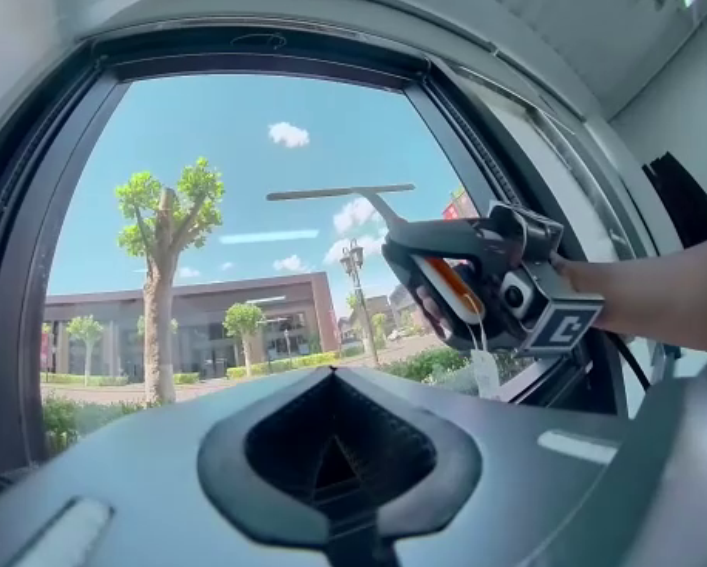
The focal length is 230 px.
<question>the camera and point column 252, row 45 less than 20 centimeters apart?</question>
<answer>No</answer>
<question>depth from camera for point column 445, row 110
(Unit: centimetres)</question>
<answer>The depth is 42.9 centimeters.</answer>
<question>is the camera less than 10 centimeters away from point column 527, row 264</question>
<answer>No</answer>
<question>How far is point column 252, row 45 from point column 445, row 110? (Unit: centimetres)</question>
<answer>Approximately 43.8 centimeters.</answer>
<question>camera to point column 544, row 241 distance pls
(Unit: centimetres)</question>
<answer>It's 15.9 centimeters away.</answer>
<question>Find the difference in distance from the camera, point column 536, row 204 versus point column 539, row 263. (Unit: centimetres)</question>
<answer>Just about 18.9 centimeters.</answer>
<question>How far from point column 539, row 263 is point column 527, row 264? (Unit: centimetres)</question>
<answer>I'd say 1.4 centimeters.</answer>
